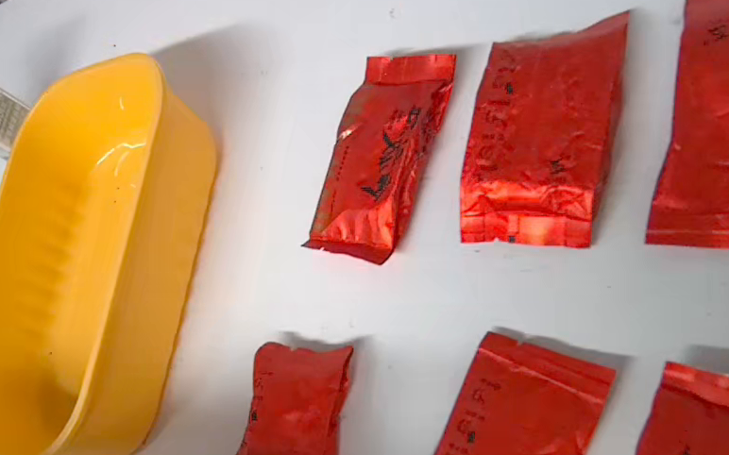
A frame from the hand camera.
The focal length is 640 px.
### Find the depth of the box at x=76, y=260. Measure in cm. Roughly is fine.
Looks like 47 cm.

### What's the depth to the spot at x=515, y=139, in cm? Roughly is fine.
About 29 cm from the camera.

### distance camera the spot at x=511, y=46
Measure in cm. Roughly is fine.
I'd estimate 32 cm.

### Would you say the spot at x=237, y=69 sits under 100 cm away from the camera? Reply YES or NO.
YES

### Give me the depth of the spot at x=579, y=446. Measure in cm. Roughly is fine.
Roughly 24 cm from the viewpoint.

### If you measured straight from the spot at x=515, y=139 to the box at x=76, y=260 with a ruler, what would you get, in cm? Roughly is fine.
Close to 34 cm.

